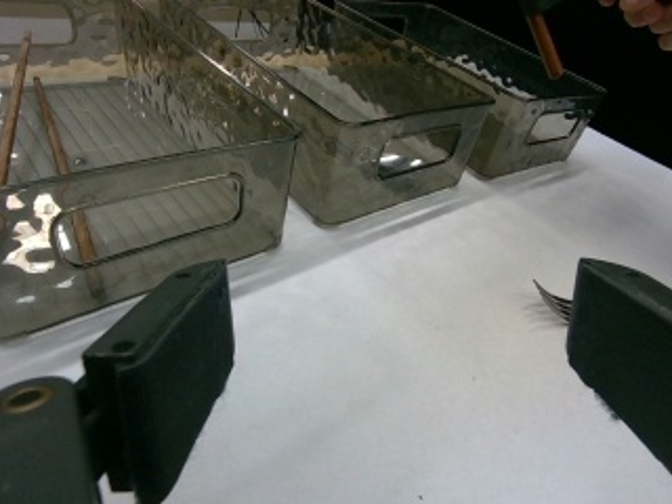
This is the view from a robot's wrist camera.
Camera distance of the fork at column 555, row 301? Roughly is fine. -> 29 cm
Need to know the nearer one: the spot at pixel column 166, row 418 or the spot at pixel column 490, row 288. -> The spot at pixel column 166, row 418
Range to the spot at pixel column 351, row 376? Roughly is fine. -> 22 cm
Who is nearer to the camera, the spot at pixel column 156, row 118 or the spot at pixel column 341, row 313? -> The spot at pixel column 341, row 313
Report the depth value at the spot at pixel column 274, row 166. Roughly is fine. -> 24 cm
The spot at pixel column 274, row 166 is how far from the fork at column 555, row 301? Roughly is fine. -> 20 cm
